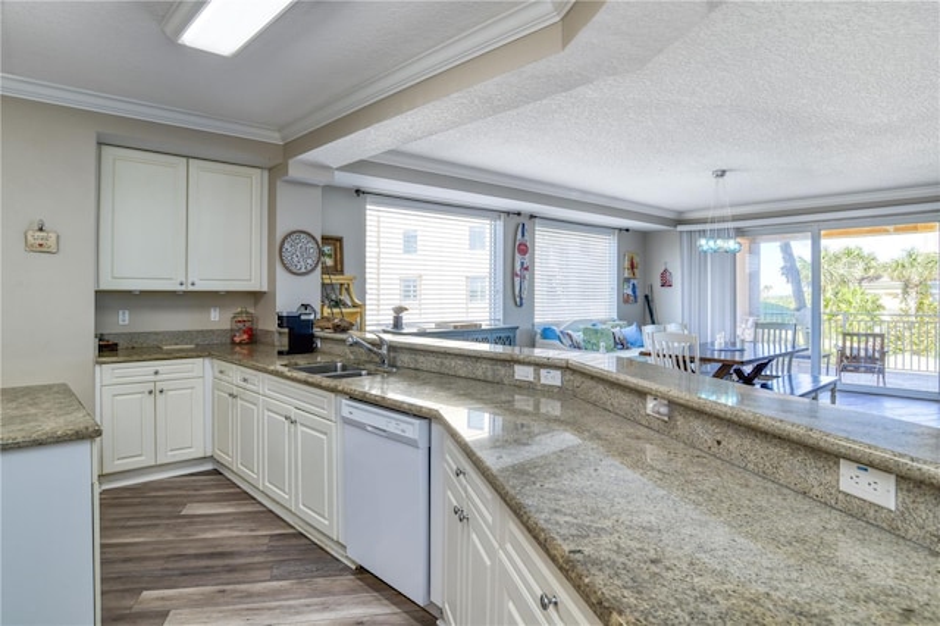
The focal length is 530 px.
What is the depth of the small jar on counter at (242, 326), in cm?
434.8
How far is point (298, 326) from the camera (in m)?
3.705
